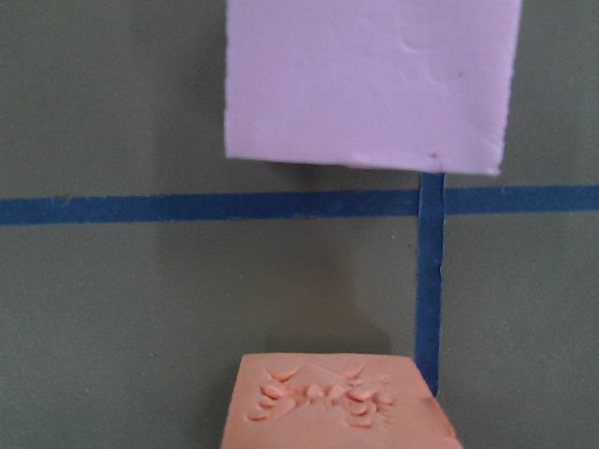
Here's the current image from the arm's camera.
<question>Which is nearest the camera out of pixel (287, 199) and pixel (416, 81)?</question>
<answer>pixel (416, 81)</answer>
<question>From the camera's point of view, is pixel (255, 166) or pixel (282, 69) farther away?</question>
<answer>pixel (255, 166)</answer>
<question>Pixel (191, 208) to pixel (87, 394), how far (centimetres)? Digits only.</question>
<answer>8.6</answer>
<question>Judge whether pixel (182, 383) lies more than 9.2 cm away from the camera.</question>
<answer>yes</answer>
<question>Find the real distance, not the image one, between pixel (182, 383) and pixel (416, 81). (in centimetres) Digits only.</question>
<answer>13.9</answer>
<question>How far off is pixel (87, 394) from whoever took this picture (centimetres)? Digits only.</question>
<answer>17.0</answer>
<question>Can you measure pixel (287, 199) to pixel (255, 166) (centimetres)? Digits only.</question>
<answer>1.7</answer>
